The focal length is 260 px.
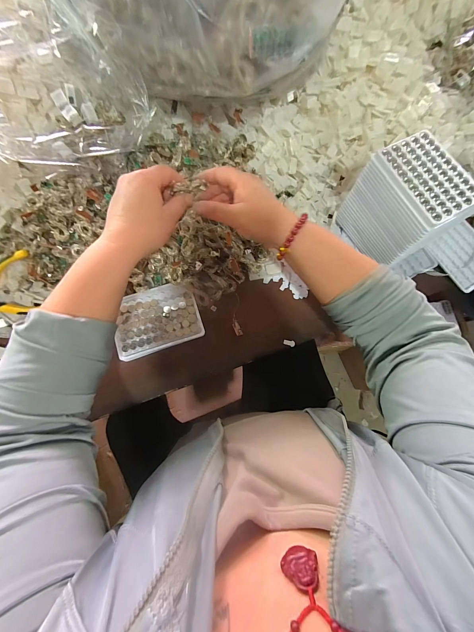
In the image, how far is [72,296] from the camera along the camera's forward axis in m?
0.24

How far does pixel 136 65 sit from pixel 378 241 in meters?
0.43

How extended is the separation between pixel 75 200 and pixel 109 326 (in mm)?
261

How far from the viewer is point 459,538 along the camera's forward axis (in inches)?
6.06

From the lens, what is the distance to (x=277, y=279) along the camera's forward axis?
0.44m

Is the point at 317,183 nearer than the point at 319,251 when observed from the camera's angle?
No

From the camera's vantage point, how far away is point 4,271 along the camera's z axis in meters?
0.39

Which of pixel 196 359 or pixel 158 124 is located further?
pixel 158 124

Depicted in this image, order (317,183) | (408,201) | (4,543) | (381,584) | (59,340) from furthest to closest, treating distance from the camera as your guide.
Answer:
1. (317,183)
2. (408,201)
3. (59,340)
4. (4,543)
5. (381,584)

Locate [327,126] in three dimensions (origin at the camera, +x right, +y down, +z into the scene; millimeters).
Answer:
(158, -329, 446)

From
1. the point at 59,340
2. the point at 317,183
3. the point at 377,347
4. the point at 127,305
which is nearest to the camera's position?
the point at 59,340

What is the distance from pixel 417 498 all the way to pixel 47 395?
0.30 meters

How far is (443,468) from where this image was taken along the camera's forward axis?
19.1 centimetres

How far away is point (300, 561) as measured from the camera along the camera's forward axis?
176 mm

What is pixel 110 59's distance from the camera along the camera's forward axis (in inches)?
13.57

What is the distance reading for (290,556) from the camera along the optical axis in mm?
181

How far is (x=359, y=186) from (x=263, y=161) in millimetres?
162

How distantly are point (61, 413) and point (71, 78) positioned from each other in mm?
501

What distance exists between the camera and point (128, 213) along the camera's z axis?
0.26 meters

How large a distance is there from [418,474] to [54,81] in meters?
0.69

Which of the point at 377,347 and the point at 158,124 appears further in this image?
the point at 158,124

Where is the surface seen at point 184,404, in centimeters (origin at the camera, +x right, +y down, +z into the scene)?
(-18.6, 31.7, 91.7)

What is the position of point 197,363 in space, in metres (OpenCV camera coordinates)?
(-0.062, 0.075, 0.405)
